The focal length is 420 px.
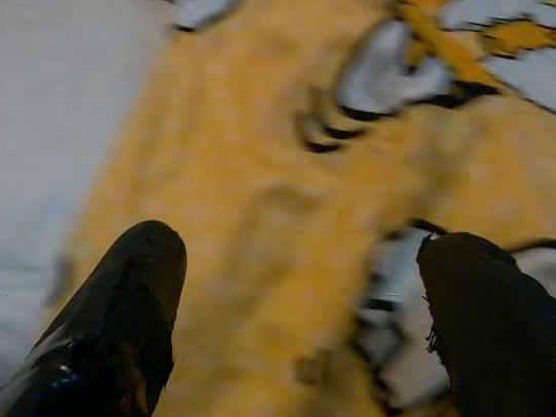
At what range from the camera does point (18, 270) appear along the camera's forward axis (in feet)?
0.83

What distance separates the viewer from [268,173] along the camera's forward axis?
0.24 m

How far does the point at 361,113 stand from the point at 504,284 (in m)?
0.20

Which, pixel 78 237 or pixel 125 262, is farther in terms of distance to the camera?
pixel 78 237

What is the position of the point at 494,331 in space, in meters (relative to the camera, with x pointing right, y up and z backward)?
(0.038, -0.022, -0.074)

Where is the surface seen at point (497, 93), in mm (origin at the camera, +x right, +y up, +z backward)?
(132, 69, -253)

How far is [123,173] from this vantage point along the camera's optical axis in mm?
250

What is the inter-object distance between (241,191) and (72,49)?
0.29 m

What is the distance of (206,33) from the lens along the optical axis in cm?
30.6

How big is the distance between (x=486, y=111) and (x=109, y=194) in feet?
0.73

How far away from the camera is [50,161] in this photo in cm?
30.8

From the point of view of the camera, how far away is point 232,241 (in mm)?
223

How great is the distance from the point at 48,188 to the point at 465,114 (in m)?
0.27

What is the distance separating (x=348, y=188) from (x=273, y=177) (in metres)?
0.04

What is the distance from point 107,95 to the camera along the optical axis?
36.7 cm

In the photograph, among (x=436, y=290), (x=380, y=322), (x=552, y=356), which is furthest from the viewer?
(x=380, y=322)

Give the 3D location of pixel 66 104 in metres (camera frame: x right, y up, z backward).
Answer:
(-0.183, 0.090, -0.359)

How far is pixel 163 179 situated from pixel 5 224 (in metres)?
0.12

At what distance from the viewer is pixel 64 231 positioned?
265 millimetres

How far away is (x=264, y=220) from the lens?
0.23m

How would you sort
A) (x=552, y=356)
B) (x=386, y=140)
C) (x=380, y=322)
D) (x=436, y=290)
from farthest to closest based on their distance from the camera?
(x=386, y=140) > (x=380, y=322) > (x=436, y=290) > (x=552, y=356)

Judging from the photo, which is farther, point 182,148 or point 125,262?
point 182,148

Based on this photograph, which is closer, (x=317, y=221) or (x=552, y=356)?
(x=552, y=356)
